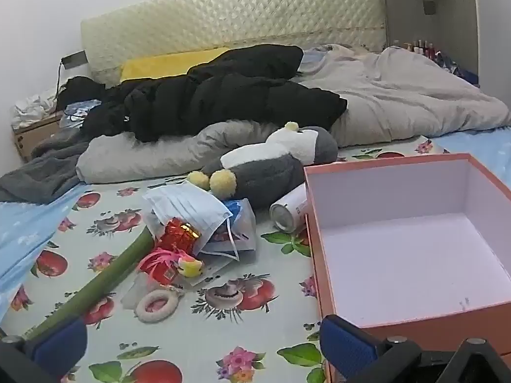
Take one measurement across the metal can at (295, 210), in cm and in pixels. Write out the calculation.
Actual span ≈ 7.0 cm
Opposite edges: (274, 225), (307, 202)
Apparent span = √((307 − 274)² + (225 − 202)²) = 40 px
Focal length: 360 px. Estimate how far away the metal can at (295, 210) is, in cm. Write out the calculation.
Distance from the camera = focal length × actual span ÷ apparent span = 360 × 7.0 ÷ 40 = 63.0 cm
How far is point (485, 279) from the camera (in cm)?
40.6
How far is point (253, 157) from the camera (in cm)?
65.5
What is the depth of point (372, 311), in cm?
42.9
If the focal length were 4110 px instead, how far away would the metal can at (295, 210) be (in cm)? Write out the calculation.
Distance from the camera = focal length × actual span ÷ apparent span = 4110 × 7.0 ÷ 40 = 719.2 cm
